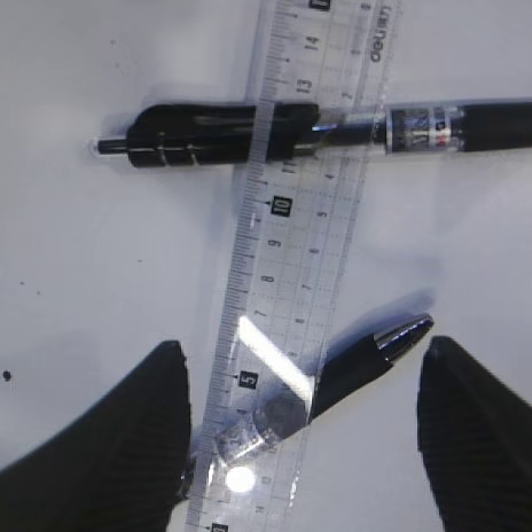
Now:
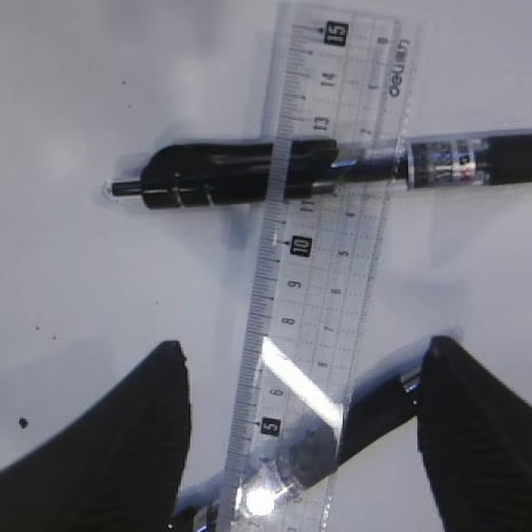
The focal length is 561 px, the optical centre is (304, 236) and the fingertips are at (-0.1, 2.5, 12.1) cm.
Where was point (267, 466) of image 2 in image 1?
[245, 418]
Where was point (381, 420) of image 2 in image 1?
[355, 373]
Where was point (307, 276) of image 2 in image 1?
[287, 236]
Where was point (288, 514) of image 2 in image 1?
[263, 463]
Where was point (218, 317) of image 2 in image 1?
[200, 274]
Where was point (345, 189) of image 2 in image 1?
[325, 152]
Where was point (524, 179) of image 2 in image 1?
[498, 146]
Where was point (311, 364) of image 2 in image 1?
[288, 320]
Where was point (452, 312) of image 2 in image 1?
[425, 276]
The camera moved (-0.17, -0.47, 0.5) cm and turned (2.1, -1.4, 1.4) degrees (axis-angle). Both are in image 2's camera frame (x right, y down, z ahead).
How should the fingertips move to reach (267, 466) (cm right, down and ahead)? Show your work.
Same point in image 1: (245, 418)
Lens distortion: small
Corrected for the turn = (245, 418) rotated by (-2.1, 1.4, -1.4) degrees = (263, 442)
Parallax in y = 442 − 466 = -24 px
Pixels from centre = 442 − 236 = 206 px
Depth = (focal length × move down − pixels from centre × move ahead) ÷ parallax = (561 × (-0.47) − 206 × 0.5) ÷ (-24) = (-263.67 − 103) ÷ (-24) = -366.67 ÷ (-24) = 15.3 cm
Right of the camera = (x − centre x) × depth ÷ focal length = (267 − 304) × 15.3 ÷ 561 = -1.0 cm
Down from the camera = (y − centre y) × depth ÷ focal length = (466 − 236) × 15.3 ÷ 561 = 6.3 cm
From the fingertips = (right, down, depth) − fingertips = (-1.0, 6.3, 15.3) − (-0.1, 2.5, 12.1) = (-0.9, 3.8, 3.2) cm
Would the fingertips close on that exact spot? no
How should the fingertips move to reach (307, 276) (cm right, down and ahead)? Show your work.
Same point in image 1: (287, 236)
Lens distortion: small
Corrected for the turn = (287, 236) rotated by (-2.1, 1.4, -1.4) degrees = (301, 257)
Parallax in y = 257 − 276 = -19 px
Pixels from centre = 257 − 236 = 21 px
Depth = (focal length × move down − pixels from centre × move ahead) ÷ parallax = (561 × (-0.47) − 21 × 0.5) ÷ (-19) = (-263.67 − 10.5) ÷ (-19) = -274.17 ÷ (-19) = 14.4 cm
Right of the camera = (x − centre x) × depth ÷ focal length = (307 − 304) × 14.4 ÷ 561 = 0.1 cm
Down from the camera = (y − centre y) × depth ÷ focal length = (276 − 236) × 14.4 ÷ 561 = 1.0 cm
From the fingertips = (right, down, depth) − fingertips = (0.1, 1.0, 14.4) − (-0.1, 2.5, 12.1) = (0.2, -1.5, 2.3) cm
Would the fingertips close on that exact spot? no
